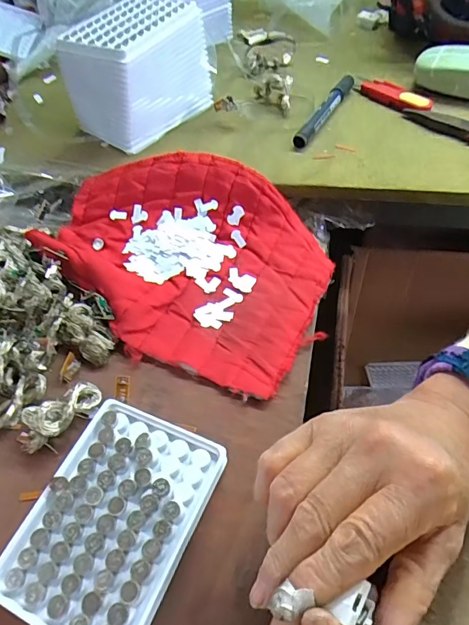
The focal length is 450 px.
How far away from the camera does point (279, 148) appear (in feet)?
1.51

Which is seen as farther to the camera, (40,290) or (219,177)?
(219,177)

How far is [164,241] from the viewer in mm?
425

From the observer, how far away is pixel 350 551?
178 millimetres

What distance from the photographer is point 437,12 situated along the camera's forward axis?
51.6cm

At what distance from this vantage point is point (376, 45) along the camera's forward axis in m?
0.59

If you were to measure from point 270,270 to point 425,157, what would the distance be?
0.18 m

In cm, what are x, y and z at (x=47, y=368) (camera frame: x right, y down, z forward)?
(-15.3, 4.6, 36.3)

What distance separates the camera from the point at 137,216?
448mm

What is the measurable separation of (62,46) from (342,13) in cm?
42.0

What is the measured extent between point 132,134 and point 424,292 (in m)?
0.52

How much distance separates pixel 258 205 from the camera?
42.7 centimetres

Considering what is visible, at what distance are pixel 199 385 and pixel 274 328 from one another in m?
0.08

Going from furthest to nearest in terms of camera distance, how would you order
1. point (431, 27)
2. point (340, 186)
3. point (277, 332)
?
point (431, 27)
point (340, 186)
point (277, 332)

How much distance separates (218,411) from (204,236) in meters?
0.18

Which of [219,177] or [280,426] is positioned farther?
[219,177]

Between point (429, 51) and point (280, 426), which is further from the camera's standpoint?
point (429, 51)

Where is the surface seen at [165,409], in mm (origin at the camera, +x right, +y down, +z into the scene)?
(-52, 73, 334)

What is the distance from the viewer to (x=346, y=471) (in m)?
0.20

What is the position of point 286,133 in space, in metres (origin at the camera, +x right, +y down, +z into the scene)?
(0.054, -0.187, 0.476)

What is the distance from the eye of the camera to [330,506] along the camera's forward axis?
0.625 feet

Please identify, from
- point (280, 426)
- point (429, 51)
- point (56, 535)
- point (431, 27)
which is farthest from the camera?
point (431, 27)

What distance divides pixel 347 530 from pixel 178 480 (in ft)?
0.42
